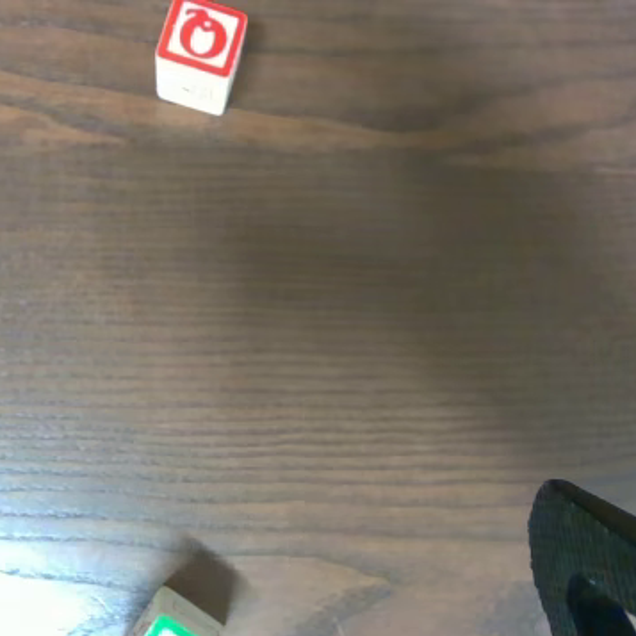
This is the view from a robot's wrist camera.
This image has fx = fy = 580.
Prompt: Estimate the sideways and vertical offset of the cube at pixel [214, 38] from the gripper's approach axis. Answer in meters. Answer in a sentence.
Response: In the gripper frame, pointing the fingers straight at the cube at pixel [214, 38] calls for a shift of 0.012 meters left and 0.077 meters up.

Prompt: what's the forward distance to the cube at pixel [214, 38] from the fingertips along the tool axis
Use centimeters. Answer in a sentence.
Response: In the pointing direction, the distance still to close between the jaws and the cube at pixel [214, 38] is 17.4 centimeters.

